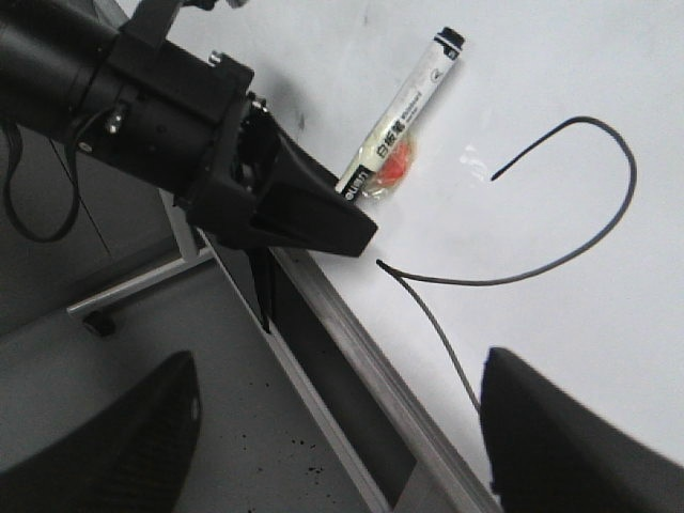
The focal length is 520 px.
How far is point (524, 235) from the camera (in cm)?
24.8
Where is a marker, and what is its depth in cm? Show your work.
Location: (435, 63)
Edge pixels: (389, 107), (411, 122)
Size in pixels = sqrt((411 - 389)^2 + (122 - 107)^2) = 27 px
Real size ≈ 1.4 cm
Depth = focal length * real size / size in pixels = 520 * 1.4 / 27 = 27.0 cm
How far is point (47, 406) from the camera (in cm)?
117.3
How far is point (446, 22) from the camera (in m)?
0.284
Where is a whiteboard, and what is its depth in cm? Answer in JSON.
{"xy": [596, 323], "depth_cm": 22.5}
